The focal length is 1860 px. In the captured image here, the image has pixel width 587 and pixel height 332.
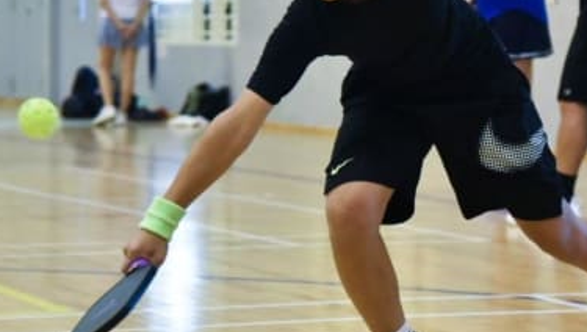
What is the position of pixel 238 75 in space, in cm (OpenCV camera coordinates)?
(-51, -84, 1746)

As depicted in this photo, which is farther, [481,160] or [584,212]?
[584,212]

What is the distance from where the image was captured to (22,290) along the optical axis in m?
6.23

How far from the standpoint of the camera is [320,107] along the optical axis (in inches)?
640

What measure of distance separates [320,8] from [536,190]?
2.06 ft

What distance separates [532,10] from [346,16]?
4.54 m

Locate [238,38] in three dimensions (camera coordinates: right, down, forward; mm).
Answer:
(-516, -1200, 17509)

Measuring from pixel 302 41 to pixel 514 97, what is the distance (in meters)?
0.53

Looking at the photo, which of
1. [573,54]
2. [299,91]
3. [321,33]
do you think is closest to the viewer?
[321,33]

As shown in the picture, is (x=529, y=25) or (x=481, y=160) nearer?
(x=481, y=160)

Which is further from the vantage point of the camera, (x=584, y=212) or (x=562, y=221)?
(x=584, y=212)

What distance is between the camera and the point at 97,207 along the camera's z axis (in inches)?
358

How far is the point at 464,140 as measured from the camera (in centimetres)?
416

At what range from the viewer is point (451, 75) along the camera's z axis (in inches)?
164

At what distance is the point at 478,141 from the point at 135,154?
884 centimetres

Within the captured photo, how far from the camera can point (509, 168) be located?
13.6 ft

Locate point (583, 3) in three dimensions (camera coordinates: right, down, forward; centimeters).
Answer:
(125, -70, 800)

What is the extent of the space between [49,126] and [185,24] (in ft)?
15.5

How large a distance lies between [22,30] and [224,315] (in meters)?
17.0

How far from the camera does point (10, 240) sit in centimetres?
773

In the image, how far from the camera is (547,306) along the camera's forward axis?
19.0ft

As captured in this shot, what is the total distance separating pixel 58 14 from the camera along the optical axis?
2141 cm

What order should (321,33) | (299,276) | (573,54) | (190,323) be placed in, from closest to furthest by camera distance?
1. (321,33)
2. (190,323)
3. (299,276)
4. (573,54)
